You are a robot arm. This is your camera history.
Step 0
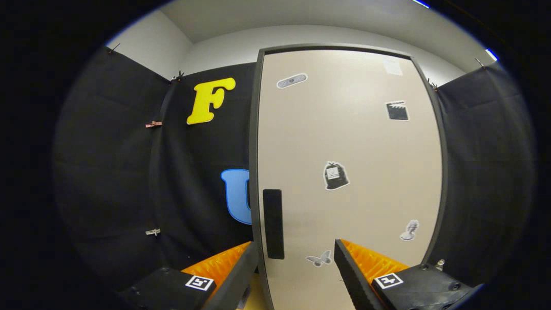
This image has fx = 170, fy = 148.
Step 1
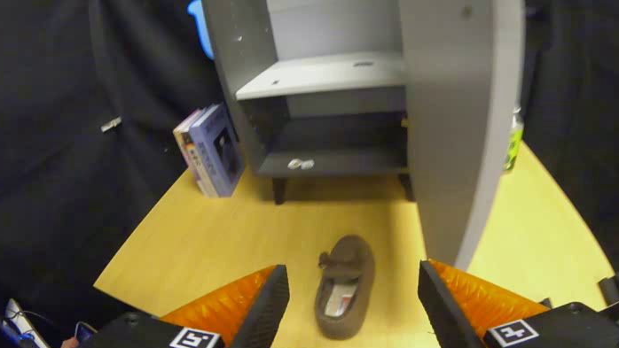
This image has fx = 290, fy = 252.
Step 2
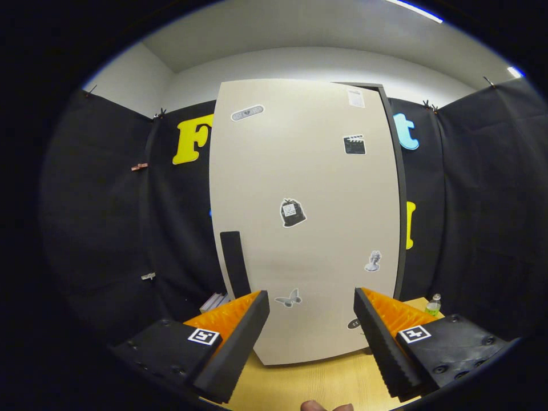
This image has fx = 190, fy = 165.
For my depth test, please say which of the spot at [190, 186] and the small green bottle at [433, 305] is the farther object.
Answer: The spot at [190, 186]
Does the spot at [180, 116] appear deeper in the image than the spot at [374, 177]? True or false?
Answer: True
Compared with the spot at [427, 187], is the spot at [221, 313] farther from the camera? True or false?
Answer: False
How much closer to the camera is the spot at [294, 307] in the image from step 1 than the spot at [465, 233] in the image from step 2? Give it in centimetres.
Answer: 14.5 cm
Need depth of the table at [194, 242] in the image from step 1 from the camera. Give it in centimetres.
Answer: 67.0 cm
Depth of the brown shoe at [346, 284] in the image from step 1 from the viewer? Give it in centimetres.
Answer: 45.8 cm
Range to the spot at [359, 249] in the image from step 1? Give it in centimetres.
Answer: 50.6 cm
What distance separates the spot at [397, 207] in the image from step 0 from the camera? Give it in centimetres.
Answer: 22.1 cm
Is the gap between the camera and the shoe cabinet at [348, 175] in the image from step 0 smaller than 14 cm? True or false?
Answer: False
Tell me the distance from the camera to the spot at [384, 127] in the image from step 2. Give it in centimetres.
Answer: 31.8 cm
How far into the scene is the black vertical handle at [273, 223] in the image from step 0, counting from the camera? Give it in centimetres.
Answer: 27.3 cm
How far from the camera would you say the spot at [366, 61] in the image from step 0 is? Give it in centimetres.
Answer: 26.5 cm
